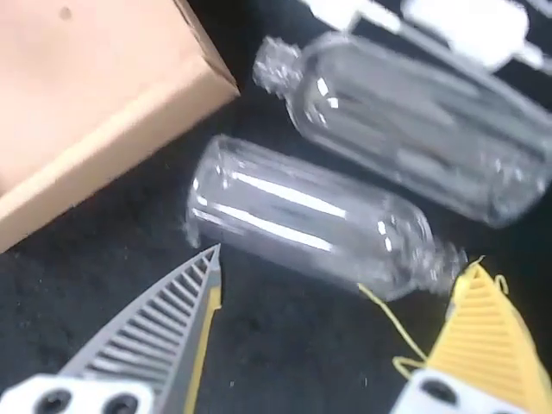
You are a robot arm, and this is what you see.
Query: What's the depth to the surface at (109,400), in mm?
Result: Approximately 69 millimetres.
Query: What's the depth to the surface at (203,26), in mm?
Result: Approximately 186 millimetres.
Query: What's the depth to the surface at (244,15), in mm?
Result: Approximately 182 millimetres.
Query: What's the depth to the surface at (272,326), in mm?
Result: Approximately 196 millimetres.
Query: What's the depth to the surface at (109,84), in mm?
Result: Approximately 196 millimetres.
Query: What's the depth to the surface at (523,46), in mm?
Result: Approximately 164 millimetres.
